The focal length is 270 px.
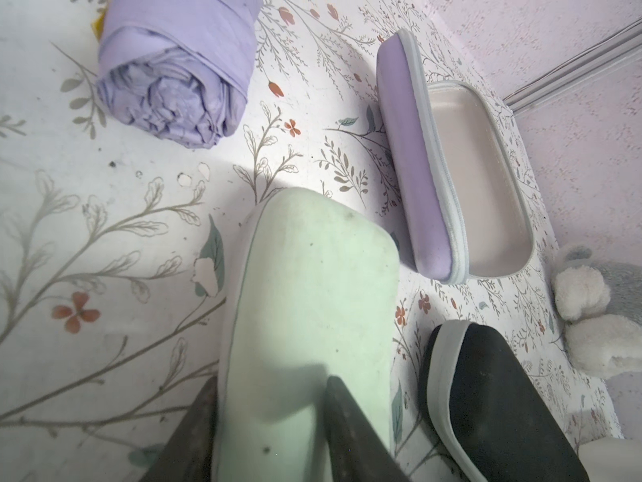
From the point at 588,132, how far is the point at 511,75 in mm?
181

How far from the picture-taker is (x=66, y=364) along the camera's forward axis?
0.07 meters

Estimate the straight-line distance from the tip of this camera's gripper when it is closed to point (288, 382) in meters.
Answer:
0.02

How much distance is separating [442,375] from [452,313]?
0.229 ft

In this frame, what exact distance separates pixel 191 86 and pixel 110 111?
0.03 metres

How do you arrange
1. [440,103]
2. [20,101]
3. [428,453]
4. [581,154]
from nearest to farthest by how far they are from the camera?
[20,101], [428,453], [440,103], [581,154]

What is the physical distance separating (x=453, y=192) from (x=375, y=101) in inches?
4.40

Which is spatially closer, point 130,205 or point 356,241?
point 130,205

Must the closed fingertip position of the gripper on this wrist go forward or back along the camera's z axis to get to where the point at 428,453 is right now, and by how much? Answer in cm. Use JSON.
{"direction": "forward", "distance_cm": 7.0}

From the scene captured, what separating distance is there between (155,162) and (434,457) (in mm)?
207

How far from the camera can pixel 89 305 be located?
3.00 inches

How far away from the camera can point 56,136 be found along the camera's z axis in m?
0.08

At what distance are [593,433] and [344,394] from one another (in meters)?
0.47

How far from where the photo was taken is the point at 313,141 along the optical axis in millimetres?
172

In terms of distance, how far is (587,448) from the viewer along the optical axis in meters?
0.36

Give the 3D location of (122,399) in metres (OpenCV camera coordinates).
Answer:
(-0.062, 0.047, 0.077)

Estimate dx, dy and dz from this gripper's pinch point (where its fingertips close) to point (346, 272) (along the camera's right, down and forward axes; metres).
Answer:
(0.024, -0.038, 0.014)

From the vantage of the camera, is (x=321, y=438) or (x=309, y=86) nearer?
(x=321, y=438)

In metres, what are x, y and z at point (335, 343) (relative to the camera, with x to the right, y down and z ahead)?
(0.004, 0.034, 0.097)

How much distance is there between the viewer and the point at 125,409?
0.251 ft

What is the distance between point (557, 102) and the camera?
66.9 centimetres

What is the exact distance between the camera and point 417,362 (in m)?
0.18

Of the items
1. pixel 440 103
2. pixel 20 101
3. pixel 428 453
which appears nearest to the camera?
pixel 20 101

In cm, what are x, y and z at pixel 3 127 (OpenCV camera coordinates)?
(-10.1, -3.4, 7.1)

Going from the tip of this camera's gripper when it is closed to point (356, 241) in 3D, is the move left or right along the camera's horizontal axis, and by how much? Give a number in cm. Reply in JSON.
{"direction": "right", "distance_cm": 2.9}

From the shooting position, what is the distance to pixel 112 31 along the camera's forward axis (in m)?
0.07

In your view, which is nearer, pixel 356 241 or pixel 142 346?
pixel 142 346
